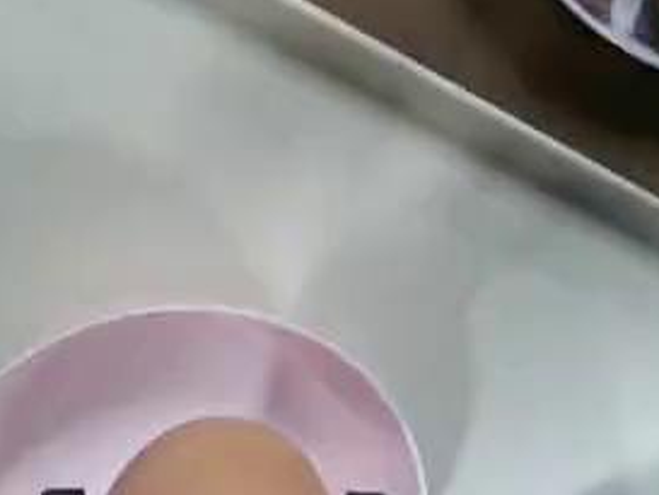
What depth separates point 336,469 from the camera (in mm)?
224

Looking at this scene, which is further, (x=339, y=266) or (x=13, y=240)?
(x=339, y=266)

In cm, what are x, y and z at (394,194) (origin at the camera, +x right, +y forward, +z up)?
(1.7, 25.4, 1.4)

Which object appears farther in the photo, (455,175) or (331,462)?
(455,175)

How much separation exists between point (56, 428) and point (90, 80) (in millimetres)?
84

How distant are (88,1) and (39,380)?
90 mm

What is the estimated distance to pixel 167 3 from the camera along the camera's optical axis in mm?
223

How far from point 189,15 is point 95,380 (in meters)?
0.091

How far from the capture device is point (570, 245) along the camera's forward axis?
274 millimetres

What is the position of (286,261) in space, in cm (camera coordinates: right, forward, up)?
(-1.2, 24.9, -0.4)

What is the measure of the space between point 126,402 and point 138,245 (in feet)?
0.129

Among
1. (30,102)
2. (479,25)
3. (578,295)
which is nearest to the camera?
(30,102)

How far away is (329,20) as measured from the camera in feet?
0.762

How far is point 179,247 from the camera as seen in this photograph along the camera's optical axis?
0.239 meters

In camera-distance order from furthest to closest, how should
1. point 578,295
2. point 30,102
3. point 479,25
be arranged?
point 578,295
point 479,25
point 30,102

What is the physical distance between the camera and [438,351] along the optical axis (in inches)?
10.59

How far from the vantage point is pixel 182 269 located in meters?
0.240

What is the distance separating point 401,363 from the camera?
266 millimetres

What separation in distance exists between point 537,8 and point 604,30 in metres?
0.021

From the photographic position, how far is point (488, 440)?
0.922ft

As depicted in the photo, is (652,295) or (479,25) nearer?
(479,25)

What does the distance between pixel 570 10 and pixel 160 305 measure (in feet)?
0.444

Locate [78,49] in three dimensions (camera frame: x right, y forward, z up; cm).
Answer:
(-6.0, 22.0, 4.7)
